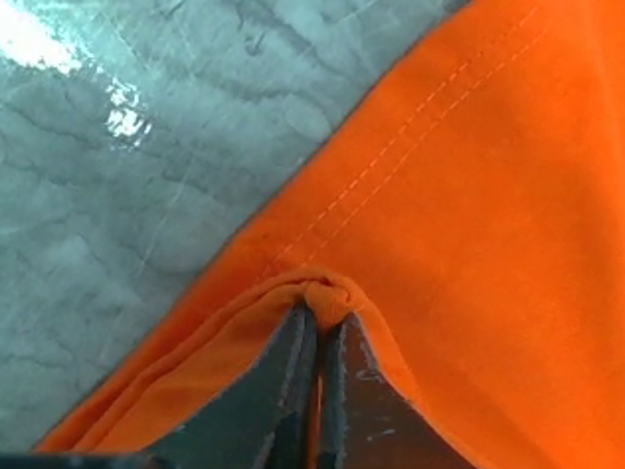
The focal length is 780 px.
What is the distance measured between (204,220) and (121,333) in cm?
3.3

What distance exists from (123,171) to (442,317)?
3.61 inches

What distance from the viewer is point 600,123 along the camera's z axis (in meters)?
0.209

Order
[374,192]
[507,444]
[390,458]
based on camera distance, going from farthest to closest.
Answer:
[507,444], [374,192], [390,458]

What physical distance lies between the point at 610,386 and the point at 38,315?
0.160 m

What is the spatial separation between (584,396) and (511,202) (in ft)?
0.211

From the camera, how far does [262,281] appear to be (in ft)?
0.630

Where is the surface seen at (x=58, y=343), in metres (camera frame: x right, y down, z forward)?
(-0.058, 0.025, 0.179)

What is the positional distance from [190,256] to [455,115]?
0.252ft

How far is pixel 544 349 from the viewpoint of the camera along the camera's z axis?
0.716 ft

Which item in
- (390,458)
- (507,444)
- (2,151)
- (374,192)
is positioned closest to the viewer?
(390,458)

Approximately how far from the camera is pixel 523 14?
200 mm

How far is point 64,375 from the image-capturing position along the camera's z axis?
0.593 ft

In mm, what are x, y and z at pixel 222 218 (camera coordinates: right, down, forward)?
(-21, -4, 187)

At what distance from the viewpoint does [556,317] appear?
0.218 meters

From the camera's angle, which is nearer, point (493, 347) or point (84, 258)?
point (84, 258)

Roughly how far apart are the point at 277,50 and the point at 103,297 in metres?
0.071

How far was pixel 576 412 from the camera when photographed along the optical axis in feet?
0.736

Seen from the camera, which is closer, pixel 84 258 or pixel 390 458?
pixel 390 458

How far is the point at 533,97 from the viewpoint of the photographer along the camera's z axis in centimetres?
20.3

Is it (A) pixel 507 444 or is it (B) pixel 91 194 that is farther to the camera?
(A) pixel 507 444

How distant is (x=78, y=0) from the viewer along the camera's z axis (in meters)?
0.171

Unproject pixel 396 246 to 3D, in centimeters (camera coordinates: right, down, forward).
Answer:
(2.2, 0.3, 20.2)
